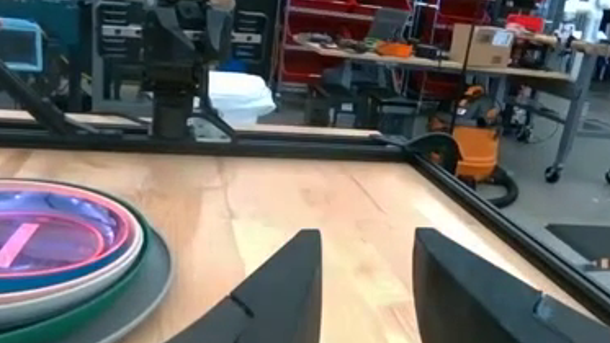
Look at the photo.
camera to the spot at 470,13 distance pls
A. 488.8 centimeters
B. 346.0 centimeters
A
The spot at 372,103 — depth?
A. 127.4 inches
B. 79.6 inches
A
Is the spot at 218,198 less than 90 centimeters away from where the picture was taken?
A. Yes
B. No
A
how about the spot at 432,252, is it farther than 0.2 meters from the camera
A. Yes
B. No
B
